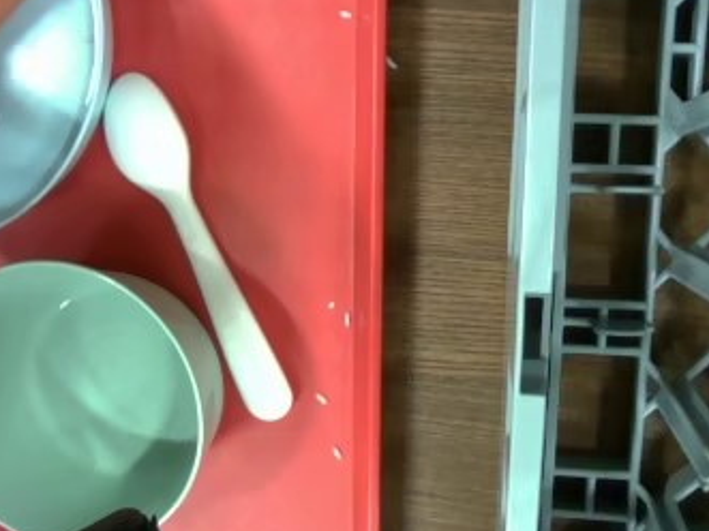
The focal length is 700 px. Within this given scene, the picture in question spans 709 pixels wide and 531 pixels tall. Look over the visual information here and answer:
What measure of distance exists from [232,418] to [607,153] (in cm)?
20.0

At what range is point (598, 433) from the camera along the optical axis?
283 mm

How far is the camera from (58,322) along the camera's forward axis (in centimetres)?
33.6

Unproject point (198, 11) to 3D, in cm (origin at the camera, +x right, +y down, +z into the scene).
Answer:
(-6.3, -10.5, 30.4)

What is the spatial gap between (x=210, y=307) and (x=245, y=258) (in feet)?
0.09

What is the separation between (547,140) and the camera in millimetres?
180

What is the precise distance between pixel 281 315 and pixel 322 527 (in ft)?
0.33

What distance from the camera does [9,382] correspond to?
13.45 inches

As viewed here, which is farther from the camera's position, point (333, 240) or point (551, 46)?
point (333, 240)

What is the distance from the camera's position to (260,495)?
32.7 centimetres

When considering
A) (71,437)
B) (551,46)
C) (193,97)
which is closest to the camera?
(551,46)

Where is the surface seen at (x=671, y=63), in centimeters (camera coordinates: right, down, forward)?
(11.7, -7.5, 24.5)

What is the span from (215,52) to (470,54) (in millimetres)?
106

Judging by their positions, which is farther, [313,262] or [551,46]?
[313,262]

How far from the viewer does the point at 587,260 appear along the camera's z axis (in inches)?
10.78

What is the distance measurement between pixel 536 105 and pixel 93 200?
0.719 feet

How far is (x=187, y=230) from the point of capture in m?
0.31

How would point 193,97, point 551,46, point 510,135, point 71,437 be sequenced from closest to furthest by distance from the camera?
point 551,46 → point 510,135 → point 193,97 → point 71,437

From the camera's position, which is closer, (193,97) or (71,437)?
(193,97)

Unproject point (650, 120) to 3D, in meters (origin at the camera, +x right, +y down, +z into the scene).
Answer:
(0.110, -0.054, 0.247)

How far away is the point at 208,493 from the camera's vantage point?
334 mm

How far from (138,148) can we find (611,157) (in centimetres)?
19.5

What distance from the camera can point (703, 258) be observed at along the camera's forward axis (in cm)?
21.4
